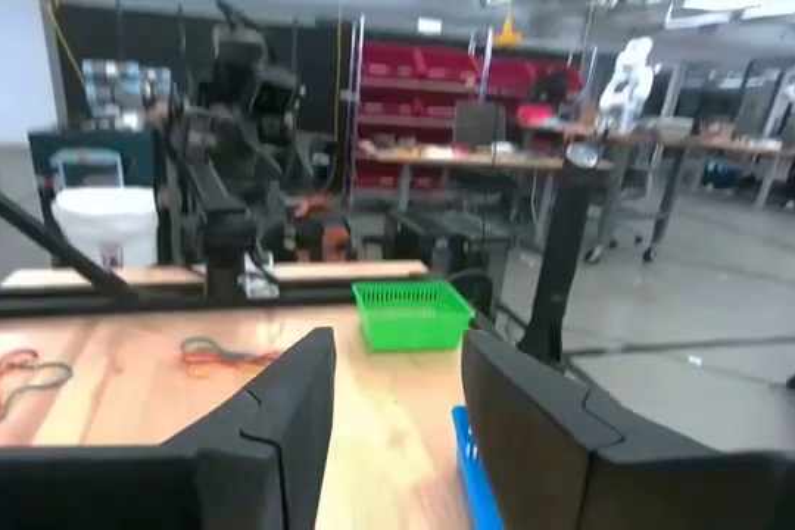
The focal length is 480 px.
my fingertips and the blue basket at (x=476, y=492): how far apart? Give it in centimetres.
32.3
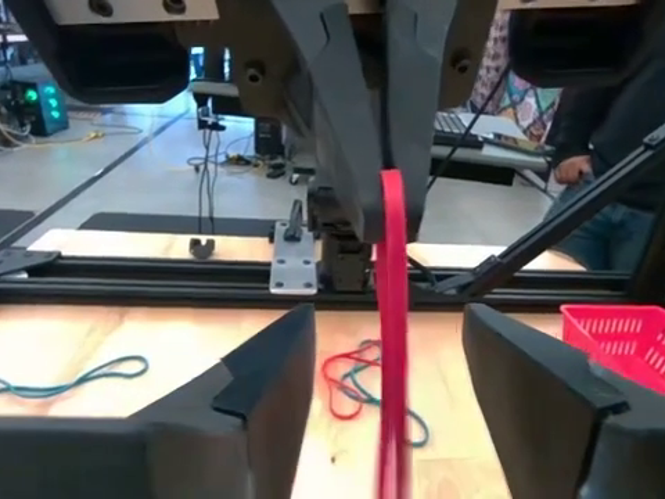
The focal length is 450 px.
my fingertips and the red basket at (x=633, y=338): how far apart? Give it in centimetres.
43.8
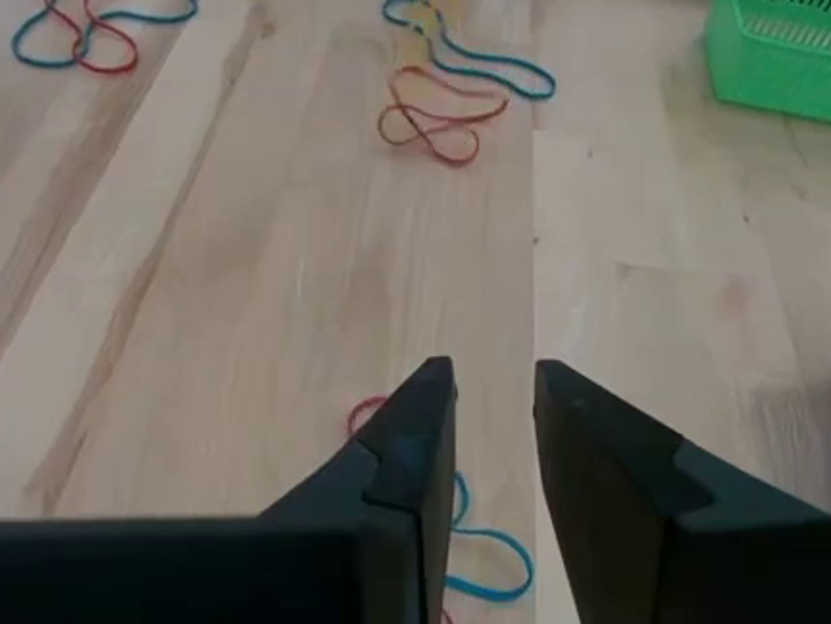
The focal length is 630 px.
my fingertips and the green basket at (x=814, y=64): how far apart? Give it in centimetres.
40.9
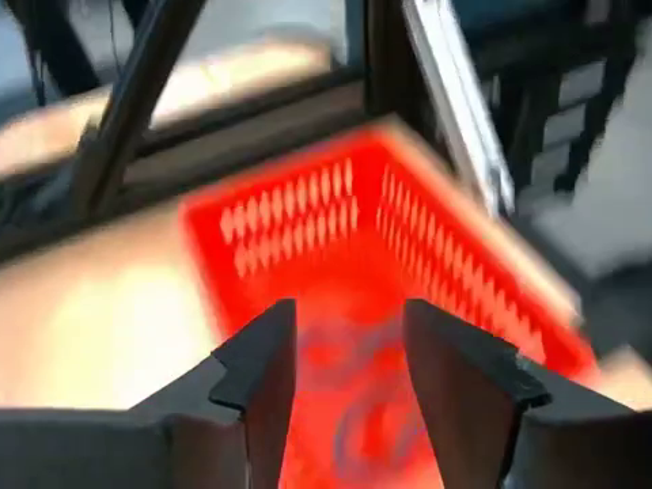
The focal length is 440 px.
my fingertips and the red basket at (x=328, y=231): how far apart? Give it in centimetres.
14.3
